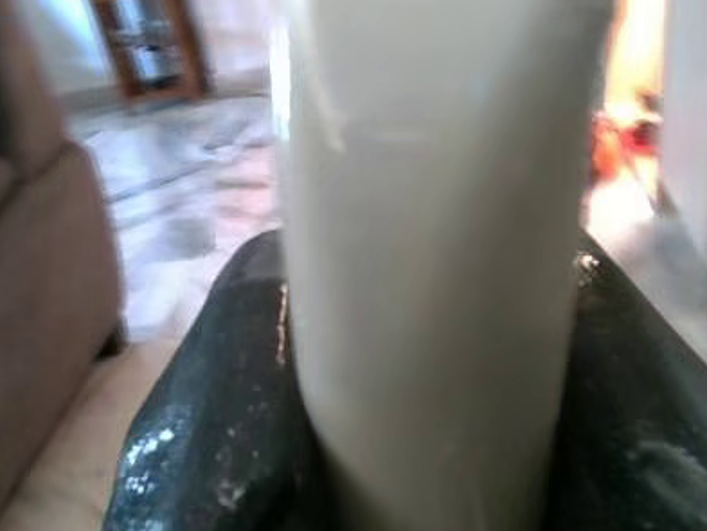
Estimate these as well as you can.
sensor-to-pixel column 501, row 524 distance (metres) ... 0.06
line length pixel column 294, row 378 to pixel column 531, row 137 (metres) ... 0.03
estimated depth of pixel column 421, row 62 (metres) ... 0.07
